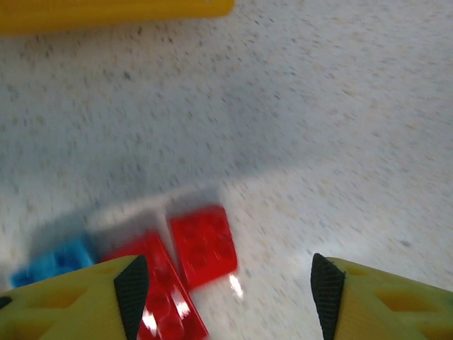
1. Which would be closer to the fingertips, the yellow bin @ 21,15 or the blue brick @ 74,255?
blue brick
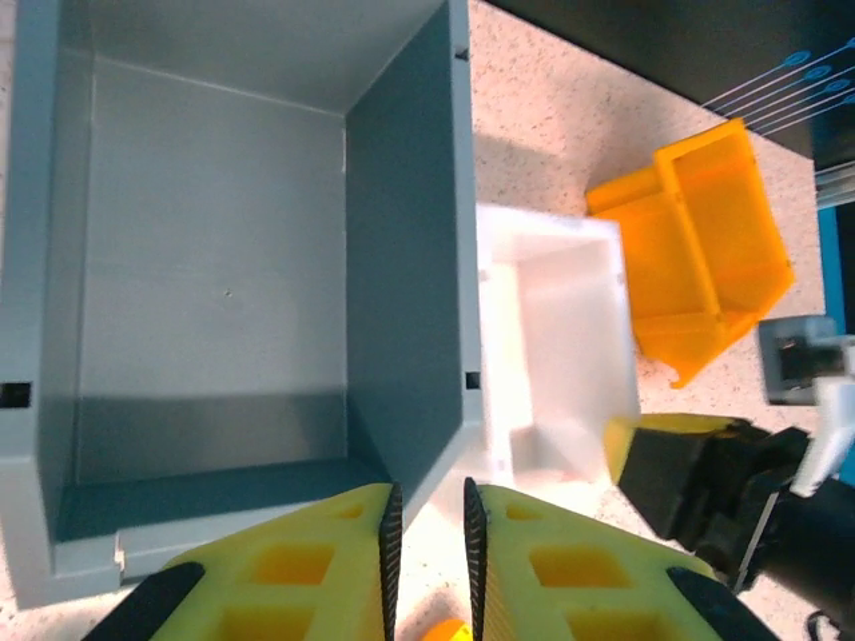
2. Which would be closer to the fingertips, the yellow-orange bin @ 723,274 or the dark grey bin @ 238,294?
dark grey bin
